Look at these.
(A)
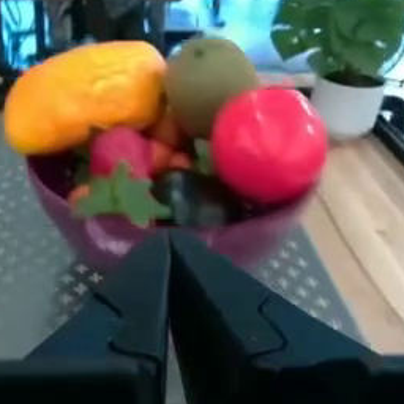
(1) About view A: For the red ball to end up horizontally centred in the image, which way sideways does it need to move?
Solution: Left
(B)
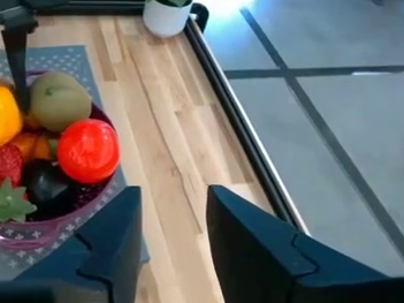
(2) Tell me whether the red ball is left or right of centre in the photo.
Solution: Left
